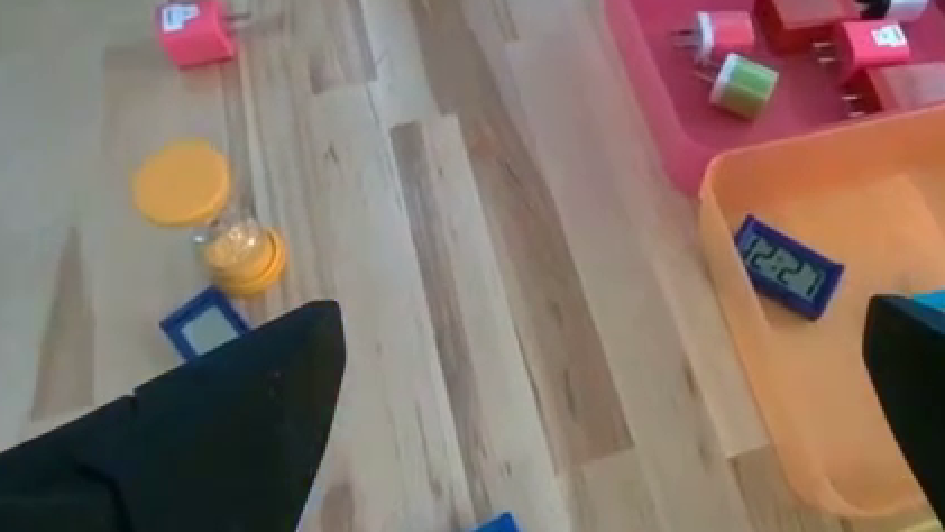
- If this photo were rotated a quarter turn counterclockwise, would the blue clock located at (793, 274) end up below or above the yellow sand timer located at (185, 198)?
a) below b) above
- b)
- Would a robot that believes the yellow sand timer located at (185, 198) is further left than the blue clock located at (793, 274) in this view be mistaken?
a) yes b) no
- b)
